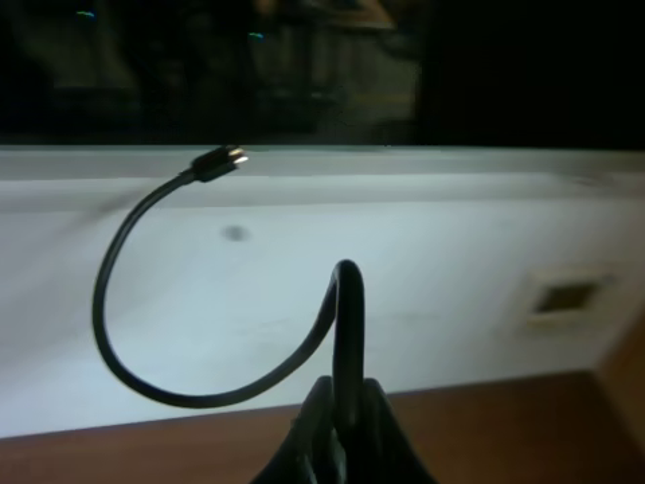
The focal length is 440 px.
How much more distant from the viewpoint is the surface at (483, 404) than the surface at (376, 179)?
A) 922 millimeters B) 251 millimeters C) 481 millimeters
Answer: B
